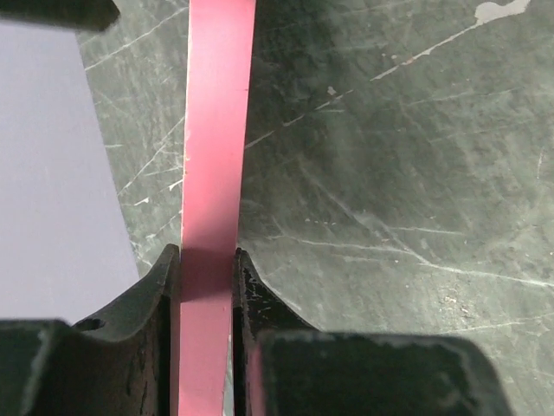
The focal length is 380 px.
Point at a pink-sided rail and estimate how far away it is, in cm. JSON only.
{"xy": [221, 17], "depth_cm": 11.7}
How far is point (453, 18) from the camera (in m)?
0.268
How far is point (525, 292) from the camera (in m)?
0.263
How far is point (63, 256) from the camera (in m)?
0.594
